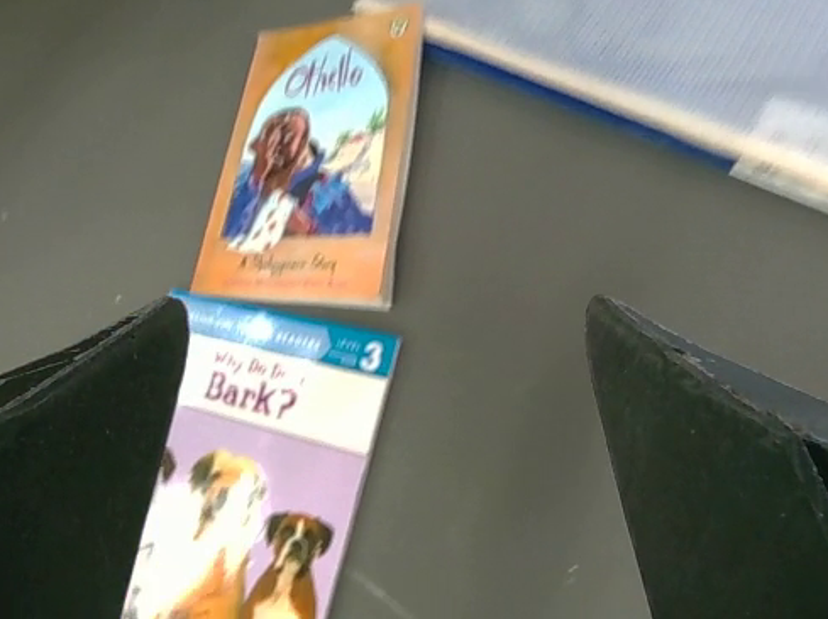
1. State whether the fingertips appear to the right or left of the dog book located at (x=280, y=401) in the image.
right
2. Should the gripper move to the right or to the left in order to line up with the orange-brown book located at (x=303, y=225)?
left
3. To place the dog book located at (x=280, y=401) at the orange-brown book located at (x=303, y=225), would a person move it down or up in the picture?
up
